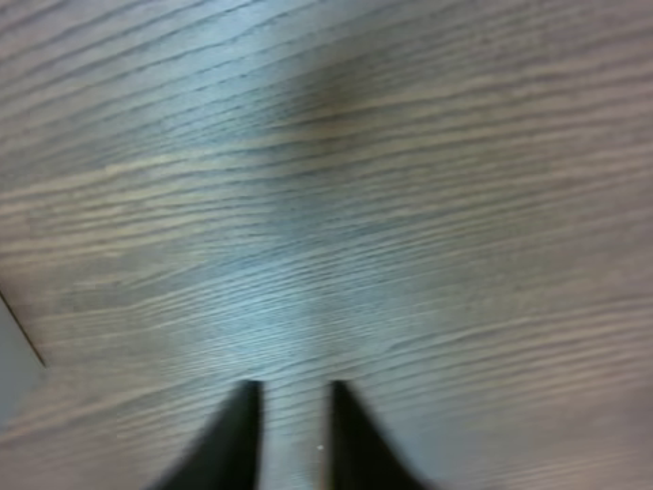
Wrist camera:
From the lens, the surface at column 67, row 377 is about 12.1 inches away.
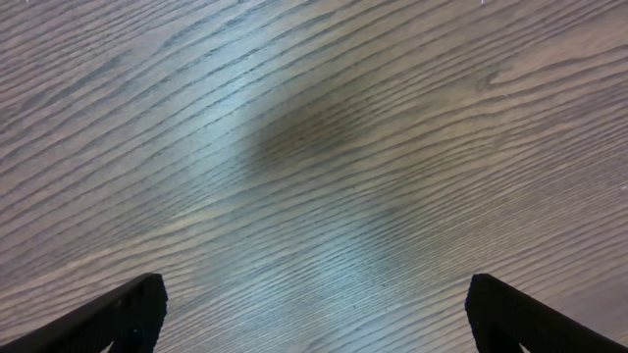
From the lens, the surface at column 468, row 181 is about 10.5 inches away.
